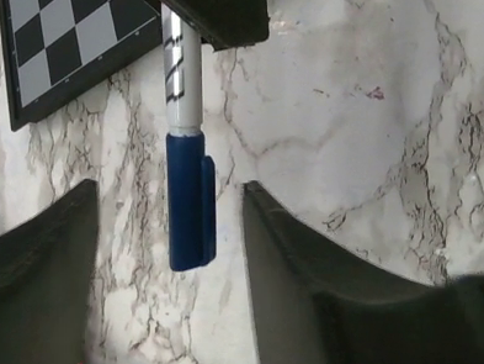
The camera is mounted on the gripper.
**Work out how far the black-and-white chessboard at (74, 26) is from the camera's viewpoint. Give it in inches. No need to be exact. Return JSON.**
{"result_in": 14}

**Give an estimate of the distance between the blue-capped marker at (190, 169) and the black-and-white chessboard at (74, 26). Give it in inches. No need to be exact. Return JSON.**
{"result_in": 10}

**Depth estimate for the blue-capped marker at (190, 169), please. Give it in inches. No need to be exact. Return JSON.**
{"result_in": 5}

